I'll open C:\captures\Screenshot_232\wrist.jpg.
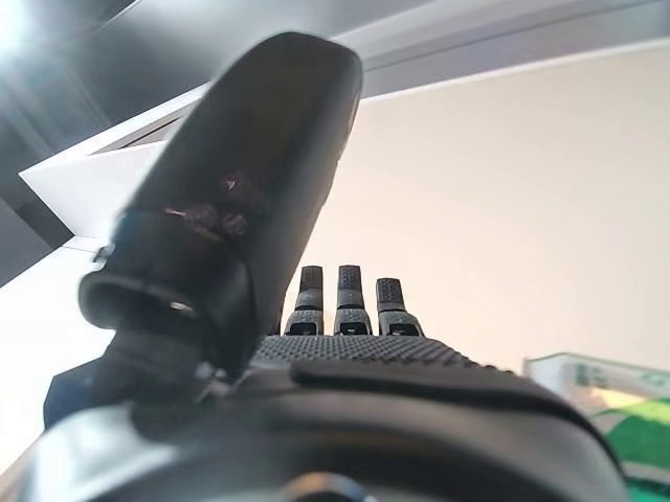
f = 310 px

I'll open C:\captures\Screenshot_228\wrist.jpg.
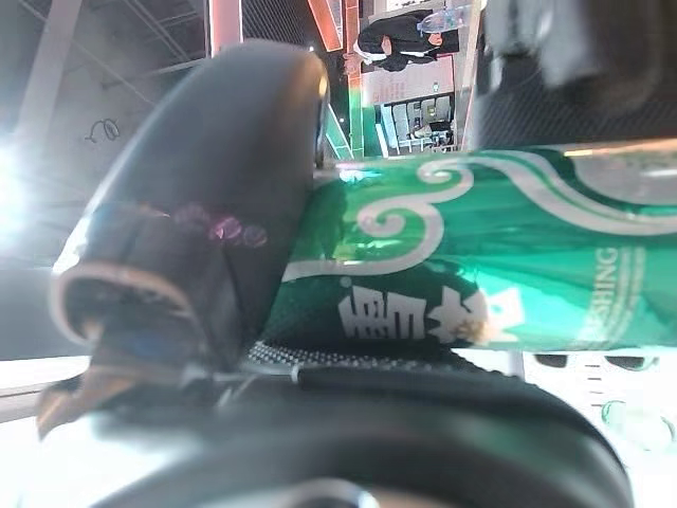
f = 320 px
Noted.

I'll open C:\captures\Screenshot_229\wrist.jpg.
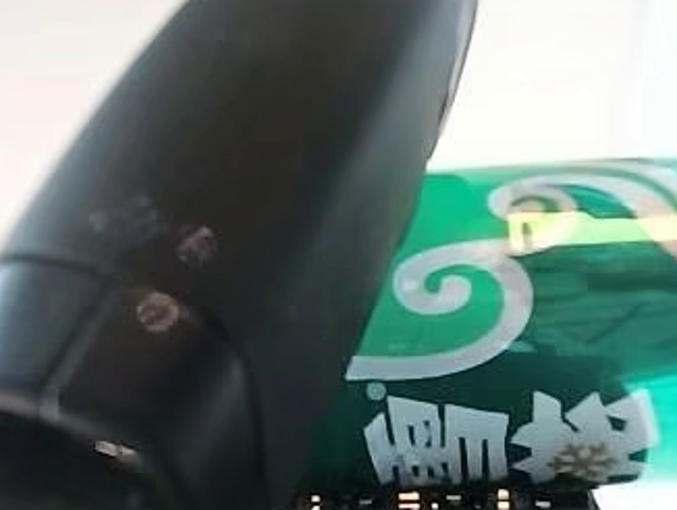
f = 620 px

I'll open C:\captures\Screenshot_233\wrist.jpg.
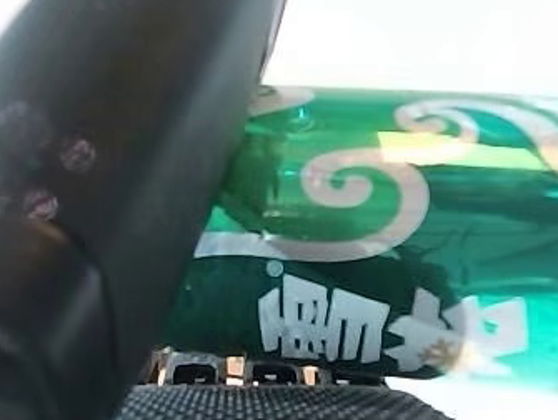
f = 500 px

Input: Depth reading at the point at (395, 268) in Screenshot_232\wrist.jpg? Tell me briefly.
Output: Approximately 43.5 cm.
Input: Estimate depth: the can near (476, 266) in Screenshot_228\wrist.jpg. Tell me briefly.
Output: It's about 7.3 cm away.
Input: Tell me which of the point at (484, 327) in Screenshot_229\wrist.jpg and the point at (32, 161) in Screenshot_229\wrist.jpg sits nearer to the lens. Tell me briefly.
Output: I'd say the point at (484, 327) in Screenshot_229\wrist.jpg.
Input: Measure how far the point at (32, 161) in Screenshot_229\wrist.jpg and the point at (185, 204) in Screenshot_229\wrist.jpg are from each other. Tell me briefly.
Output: Estimated: 35.0 cm.
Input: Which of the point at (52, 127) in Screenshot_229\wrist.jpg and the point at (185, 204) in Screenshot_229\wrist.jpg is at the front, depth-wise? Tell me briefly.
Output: The point at (185, 204) in Screenshot_229\wrist.jpg, by the look of it.
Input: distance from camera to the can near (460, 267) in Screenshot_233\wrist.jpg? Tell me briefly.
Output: Estimated at 8.6 cm.
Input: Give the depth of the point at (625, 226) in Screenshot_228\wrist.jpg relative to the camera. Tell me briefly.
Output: Around 7.2 cm.
